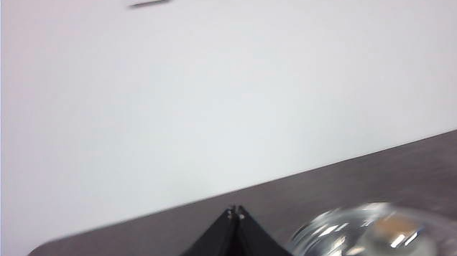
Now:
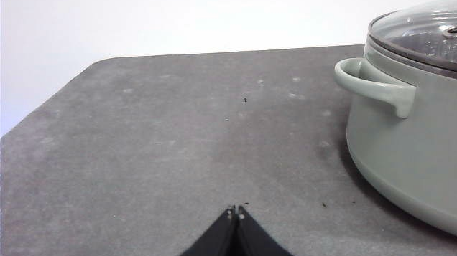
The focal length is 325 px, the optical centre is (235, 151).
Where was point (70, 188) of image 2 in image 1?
out of view
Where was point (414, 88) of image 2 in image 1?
out of view
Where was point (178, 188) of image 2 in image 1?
out of view
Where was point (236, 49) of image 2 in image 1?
[166, 209]
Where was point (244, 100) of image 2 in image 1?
out of view
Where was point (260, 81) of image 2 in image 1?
out of view
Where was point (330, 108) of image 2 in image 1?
out of view
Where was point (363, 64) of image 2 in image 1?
out of view
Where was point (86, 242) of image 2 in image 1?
out of view
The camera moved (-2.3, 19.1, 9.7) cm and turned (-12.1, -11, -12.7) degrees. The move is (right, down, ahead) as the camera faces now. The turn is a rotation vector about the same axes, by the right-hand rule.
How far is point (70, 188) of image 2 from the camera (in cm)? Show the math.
Same point in image 1: out of view, so can't triangulate
Depth ~ 35.8 cm
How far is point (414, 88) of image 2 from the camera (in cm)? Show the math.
Same point in image 1: out of view, so can't triangulate
Depth ~ 23.3 cm
